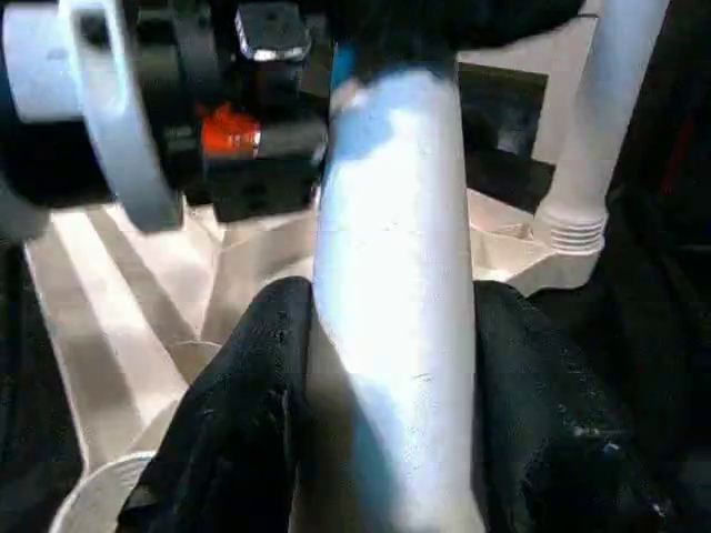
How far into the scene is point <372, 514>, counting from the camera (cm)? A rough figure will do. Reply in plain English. Point <372, 514> sits about 7 cm away.
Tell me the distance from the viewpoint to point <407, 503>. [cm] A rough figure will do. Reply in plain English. Close to 7 cm.
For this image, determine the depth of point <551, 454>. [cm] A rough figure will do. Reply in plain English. Looks like 6 cm.
